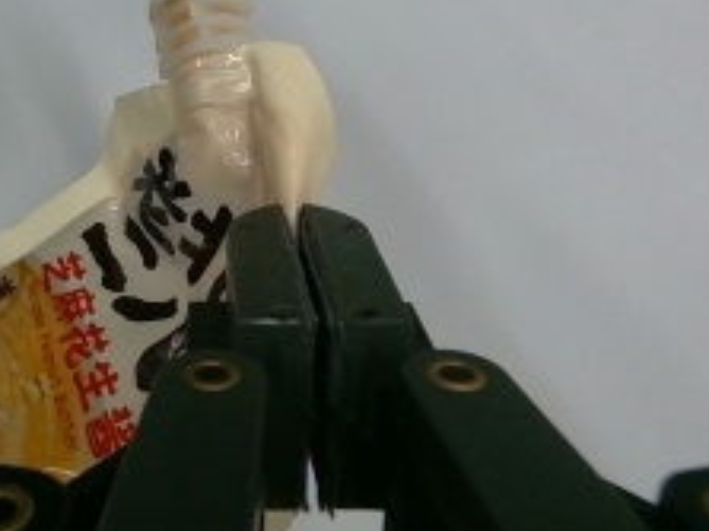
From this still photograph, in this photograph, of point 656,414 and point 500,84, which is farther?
point 500,84

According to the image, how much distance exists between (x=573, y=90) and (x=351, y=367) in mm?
206

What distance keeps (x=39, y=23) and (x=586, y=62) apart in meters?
0.193

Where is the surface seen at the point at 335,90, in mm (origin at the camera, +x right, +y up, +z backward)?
(-7, 59, -230)

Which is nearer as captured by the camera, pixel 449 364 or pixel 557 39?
pixel 449 364

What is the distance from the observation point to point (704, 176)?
0.250 m

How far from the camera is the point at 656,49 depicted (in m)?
0.272

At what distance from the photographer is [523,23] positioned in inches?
10.35

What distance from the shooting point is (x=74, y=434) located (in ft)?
0.310

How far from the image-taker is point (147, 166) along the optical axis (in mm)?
121

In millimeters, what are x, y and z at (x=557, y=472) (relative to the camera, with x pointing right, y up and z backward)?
(16, -17, -62)

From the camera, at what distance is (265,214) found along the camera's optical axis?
0.324ft

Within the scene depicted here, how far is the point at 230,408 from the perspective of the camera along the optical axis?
66 millimetres

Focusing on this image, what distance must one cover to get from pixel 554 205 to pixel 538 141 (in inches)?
0.95

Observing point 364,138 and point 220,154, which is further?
point 364,138

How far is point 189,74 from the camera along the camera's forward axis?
0.100 meters

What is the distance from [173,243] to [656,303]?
0.161m

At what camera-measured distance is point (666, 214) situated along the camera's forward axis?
0.786 feet

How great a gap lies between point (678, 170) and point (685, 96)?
3.3 cm

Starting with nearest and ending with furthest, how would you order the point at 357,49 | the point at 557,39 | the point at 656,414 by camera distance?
the point at 656,414 < the point at 357,49 < the point at 557,39

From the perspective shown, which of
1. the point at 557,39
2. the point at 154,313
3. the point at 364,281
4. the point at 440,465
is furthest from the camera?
the point at 557,39

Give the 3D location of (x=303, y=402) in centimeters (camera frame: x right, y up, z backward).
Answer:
(-0.6, -1.5, -7.9)

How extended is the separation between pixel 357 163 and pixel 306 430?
0.148 m
